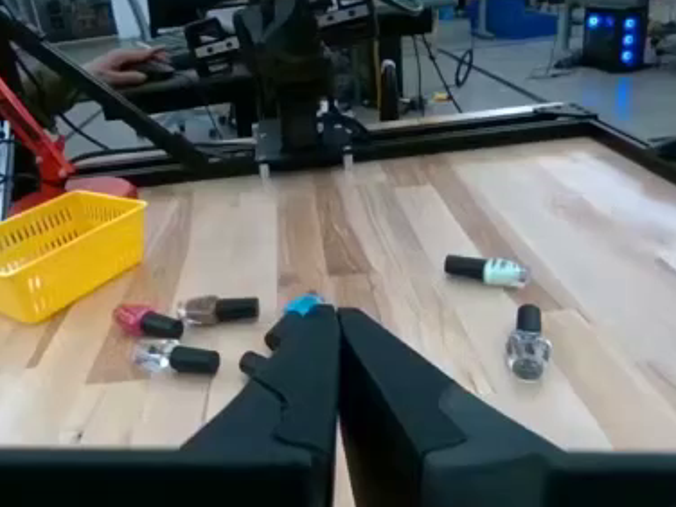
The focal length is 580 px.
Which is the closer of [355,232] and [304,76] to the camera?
[355,232]

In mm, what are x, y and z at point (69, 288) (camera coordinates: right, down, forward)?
(-227, 30, 470)

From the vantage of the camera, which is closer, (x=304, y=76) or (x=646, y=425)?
(x=646, y=425)

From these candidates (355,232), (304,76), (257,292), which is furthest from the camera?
(304,76)

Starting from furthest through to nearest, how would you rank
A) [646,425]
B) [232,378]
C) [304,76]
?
[304,76] → [232,378] → [646,425]

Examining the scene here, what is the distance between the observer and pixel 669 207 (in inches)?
22.37

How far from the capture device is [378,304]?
0.45 metres

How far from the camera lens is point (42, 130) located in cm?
61.4

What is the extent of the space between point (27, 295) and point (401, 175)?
426 millimetres

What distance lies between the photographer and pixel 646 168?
65.7 cm

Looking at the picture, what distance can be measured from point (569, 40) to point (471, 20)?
79.5 cm

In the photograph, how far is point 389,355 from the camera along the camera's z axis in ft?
0.28

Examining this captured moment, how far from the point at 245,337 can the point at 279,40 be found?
297 mm

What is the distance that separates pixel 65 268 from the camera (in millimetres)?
461

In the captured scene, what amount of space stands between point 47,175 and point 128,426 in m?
0.39

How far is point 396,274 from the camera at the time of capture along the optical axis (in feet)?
1.62

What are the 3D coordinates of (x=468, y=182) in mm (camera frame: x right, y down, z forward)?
(142, -79, 660)

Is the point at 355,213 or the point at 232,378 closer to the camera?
the point at 232,378

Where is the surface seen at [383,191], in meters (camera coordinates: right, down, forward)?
(0.049, -0.070, 0.656)

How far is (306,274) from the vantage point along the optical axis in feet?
1.66

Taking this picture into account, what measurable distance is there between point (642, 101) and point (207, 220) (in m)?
3.43

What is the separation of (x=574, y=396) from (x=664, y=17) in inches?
188.28

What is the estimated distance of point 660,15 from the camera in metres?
4.25
